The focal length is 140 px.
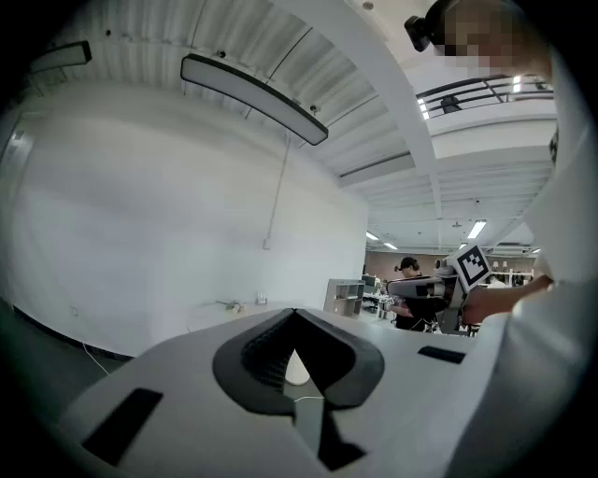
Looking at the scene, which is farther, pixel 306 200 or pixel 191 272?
pixel 306 200

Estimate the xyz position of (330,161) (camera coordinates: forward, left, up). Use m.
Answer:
(1.803, -0.439, 1.108)

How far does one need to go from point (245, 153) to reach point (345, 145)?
44.54 inches

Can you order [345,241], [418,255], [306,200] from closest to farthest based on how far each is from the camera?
[306,200]
[345,241]
[418,255]

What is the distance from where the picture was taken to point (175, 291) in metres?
0.855

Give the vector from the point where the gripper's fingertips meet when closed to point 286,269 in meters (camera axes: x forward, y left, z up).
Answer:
(1.381, 0.144, -0.256)

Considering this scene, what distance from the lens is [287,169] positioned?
149.6 cm

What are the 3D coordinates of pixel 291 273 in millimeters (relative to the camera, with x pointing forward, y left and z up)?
(1529, 88, -359)

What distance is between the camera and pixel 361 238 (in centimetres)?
249.9

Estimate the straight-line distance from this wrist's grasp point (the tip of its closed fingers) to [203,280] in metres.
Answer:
1.217

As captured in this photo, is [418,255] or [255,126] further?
[418,255]

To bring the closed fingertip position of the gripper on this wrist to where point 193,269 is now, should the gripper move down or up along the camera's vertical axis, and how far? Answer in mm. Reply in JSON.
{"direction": "down", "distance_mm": 175}

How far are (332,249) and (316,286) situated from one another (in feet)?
1.834

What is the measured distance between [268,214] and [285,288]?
0.803 m

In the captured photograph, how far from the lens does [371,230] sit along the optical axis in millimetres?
4266

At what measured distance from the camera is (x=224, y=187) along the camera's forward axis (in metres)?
1.097

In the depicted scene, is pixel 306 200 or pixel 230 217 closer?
pixel 230 217

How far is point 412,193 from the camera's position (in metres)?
2.043

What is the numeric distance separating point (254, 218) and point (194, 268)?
0.669 m

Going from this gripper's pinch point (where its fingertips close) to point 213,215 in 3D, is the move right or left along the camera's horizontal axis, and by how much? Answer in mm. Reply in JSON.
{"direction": "left", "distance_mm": 713}

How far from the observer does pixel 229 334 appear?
0.067 meters

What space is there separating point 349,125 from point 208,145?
4.461 ft

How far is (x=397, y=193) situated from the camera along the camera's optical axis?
2199 millimetres

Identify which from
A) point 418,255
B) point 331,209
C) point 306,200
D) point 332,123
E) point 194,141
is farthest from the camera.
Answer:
point 418,255

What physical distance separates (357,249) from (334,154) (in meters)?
1.608

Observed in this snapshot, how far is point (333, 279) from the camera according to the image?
1.905m

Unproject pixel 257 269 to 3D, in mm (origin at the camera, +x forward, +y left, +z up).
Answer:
(1293, 395, -273)
